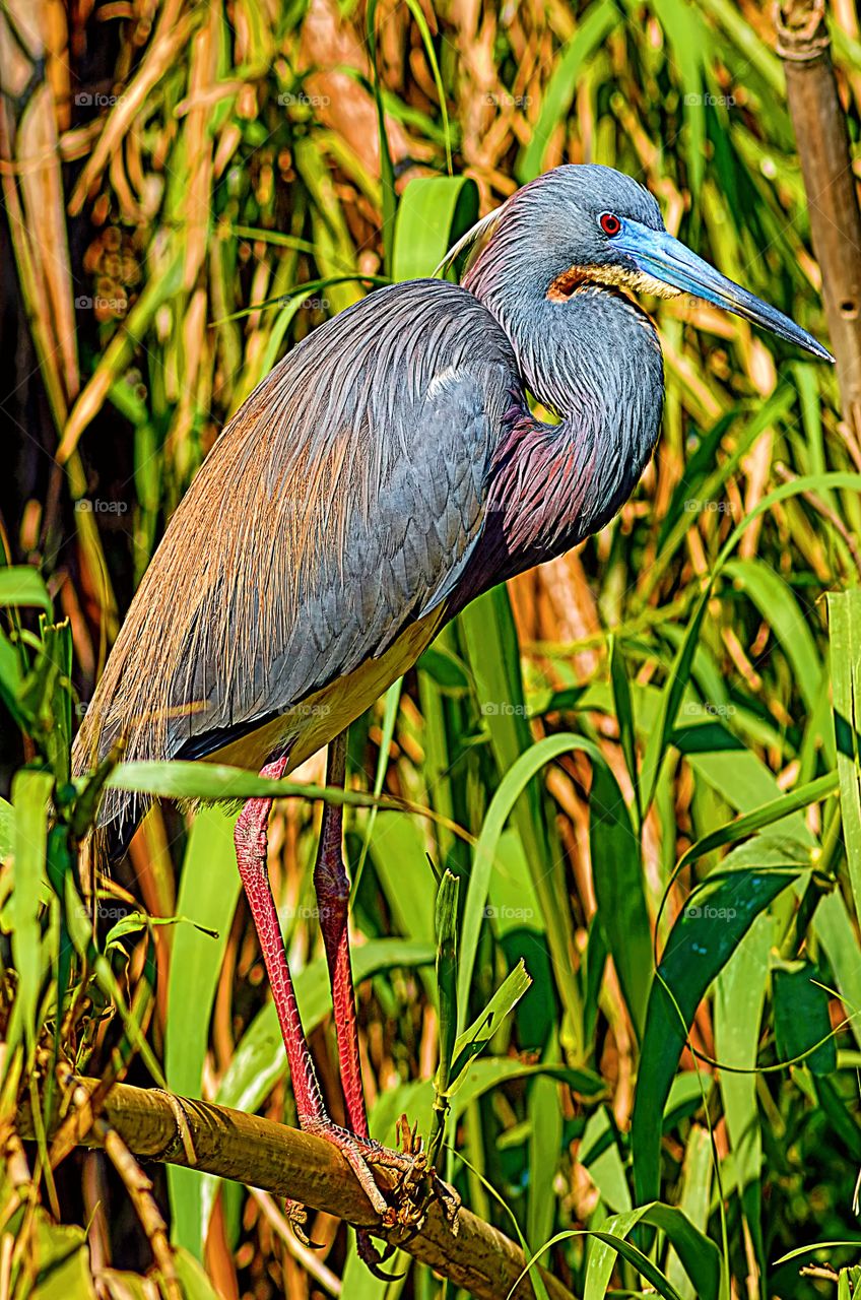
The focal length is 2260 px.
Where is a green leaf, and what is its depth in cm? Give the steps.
Pixel: (199, 992)
Opposite edges: (184, 1245), (211, 808)
Size in pixels = √((211 - 184)² + (1245 - 808)²) = 438 px
True size ≈ 17.6 cm
Depth = focal length × true size / size in pixels = 2260 × 17.6 / 438 = 90.8 cm
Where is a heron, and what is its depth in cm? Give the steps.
Pixel: (394, 532)
Opposite edges: (114, 852), (605, 173)
Size in pixels = √((605 - 114)² + (852 - 173)²) = 838 px
True size ≈ 31.9 cm
Depth = focal length × true size / size in pixels = 2260 × 31.9 / 838 = 86.0 cm
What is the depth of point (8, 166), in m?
1.116
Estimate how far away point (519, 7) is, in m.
1.130
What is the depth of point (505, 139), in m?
1.122
